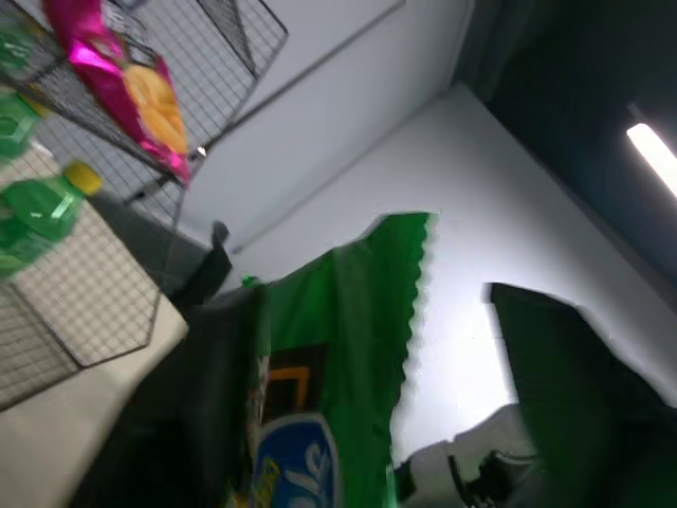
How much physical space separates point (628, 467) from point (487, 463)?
345 mm

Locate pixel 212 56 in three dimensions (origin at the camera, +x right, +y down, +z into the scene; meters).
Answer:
(-0.391, -0.627, 1.296)

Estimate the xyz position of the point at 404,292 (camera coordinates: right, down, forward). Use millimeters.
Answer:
(15, 8, 92)

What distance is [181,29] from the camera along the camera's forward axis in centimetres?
115.0

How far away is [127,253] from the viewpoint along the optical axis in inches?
30.43

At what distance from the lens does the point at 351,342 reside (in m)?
0.095

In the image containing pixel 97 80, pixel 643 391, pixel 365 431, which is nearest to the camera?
pixel 643 391

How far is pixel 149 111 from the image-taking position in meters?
0.343

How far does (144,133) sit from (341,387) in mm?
279

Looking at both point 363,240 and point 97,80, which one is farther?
point 97,80

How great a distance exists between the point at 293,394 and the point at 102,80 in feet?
0.953

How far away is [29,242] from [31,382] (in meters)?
0.124

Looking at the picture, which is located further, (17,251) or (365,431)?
(17,251)

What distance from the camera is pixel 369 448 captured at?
85mm

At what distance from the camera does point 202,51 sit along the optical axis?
1260 mm

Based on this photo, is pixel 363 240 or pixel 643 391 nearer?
pixel 643 391

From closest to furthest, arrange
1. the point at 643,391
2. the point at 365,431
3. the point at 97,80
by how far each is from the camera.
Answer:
the point at 643,391 < the point at 365,431 < the point at 97,80

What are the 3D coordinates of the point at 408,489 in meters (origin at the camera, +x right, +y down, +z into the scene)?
(0.070, 0.226, 0.402)

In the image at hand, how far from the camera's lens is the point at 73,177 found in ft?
1.126

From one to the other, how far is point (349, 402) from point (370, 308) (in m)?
0.021

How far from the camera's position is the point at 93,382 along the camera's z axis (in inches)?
17.04

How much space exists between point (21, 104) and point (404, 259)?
16.91 inches

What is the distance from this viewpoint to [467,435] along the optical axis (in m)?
0.400
